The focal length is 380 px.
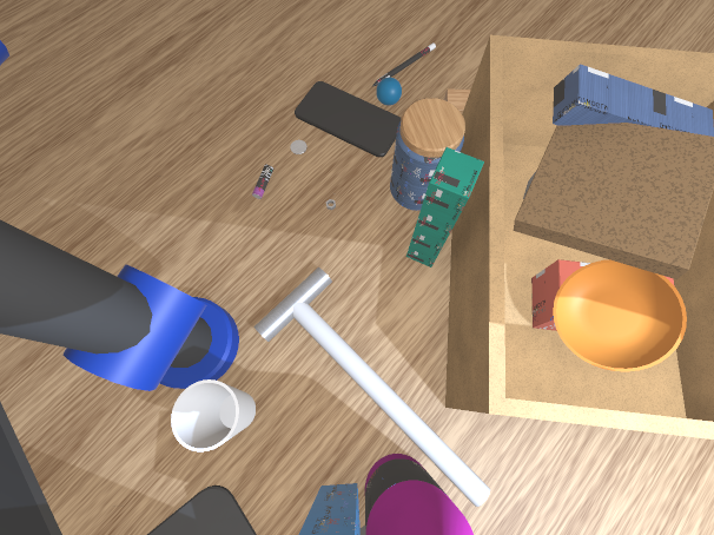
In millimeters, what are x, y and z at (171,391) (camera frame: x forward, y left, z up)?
(475, 228, -153)

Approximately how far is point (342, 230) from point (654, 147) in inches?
14.45

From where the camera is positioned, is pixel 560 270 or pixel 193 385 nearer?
pixel 193 385

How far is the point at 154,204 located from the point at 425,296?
0.406 meters

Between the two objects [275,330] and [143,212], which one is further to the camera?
[143,212]

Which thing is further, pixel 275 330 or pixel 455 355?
pixel 275 330

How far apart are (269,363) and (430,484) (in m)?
0.253

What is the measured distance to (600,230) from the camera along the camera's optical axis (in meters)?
0.375

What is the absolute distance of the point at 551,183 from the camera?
1.342 feet

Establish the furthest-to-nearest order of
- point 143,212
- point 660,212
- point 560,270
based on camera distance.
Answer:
point 143,212 → point 560,270 → point 660,212

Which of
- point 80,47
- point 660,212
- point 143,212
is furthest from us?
point 80,47

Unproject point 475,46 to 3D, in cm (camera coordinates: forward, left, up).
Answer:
(64.4, -20.0, 37.3)

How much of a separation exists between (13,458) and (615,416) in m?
0.496

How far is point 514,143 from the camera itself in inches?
22.69

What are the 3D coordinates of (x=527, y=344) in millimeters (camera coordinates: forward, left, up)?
(484, -216, -98)

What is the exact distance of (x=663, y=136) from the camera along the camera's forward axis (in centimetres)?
39.4

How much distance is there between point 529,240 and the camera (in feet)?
1.735

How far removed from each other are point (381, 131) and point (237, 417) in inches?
17.19

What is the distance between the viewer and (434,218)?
0.397m

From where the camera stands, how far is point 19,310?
0.232 m

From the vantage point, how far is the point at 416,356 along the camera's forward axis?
485 mm

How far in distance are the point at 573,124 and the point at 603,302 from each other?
0.200m

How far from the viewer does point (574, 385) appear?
18.42 inches
